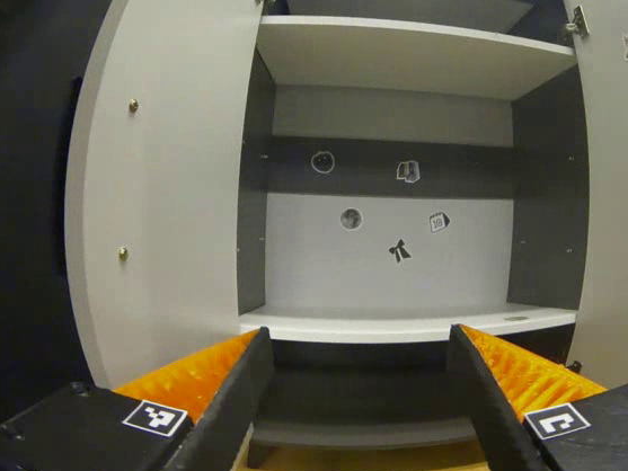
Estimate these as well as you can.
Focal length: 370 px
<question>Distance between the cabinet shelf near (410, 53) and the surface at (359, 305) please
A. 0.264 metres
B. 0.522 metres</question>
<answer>B</answer>
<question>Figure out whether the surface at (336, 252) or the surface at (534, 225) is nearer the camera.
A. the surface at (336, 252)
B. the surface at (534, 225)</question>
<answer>B</answer>
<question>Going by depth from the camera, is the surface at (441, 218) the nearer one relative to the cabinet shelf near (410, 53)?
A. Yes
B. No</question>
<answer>B</answer>
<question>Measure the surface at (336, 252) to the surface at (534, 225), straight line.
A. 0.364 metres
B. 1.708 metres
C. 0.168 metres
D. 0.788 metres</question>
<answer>A</answer>
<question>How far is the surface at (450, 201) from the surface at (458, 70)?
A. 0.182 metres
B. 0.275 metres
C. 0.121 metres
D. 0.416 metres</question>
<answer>B</answer>
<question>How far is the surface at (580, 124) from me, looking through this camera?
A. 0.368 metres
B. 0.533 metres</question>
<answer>A</answer>
